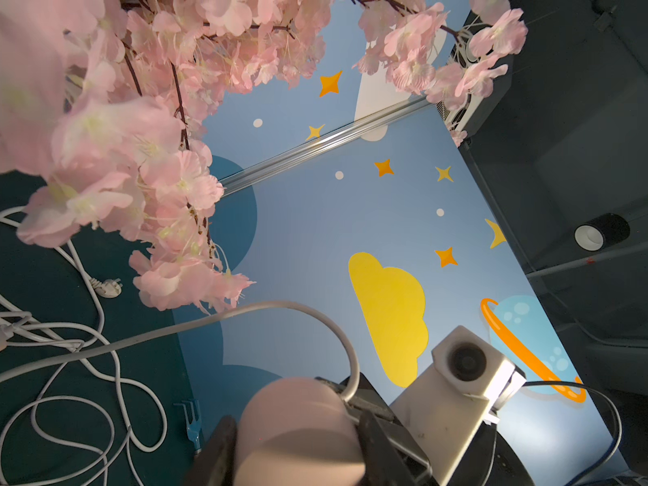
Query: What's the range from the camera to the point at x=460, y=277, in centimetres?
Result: approx. 76.8cm
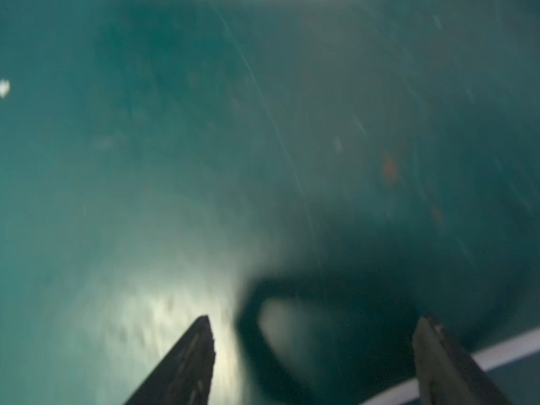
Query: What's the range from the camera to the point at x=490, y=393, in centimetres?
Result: approx. 6.8cm
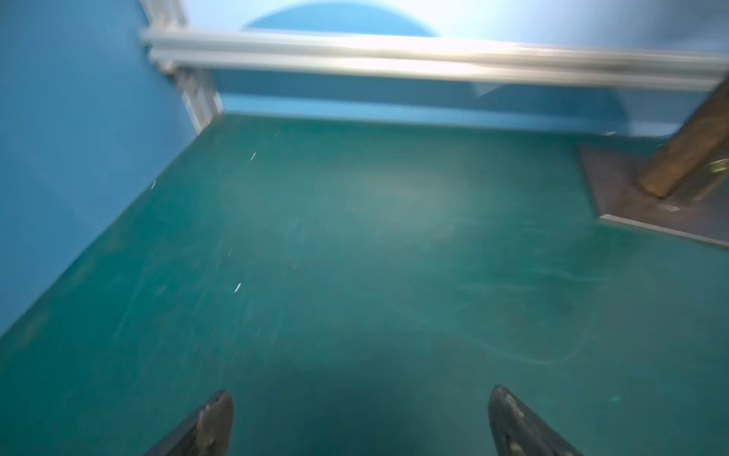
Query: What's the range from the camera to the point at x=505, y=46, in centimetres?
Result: approx. 29.0cm
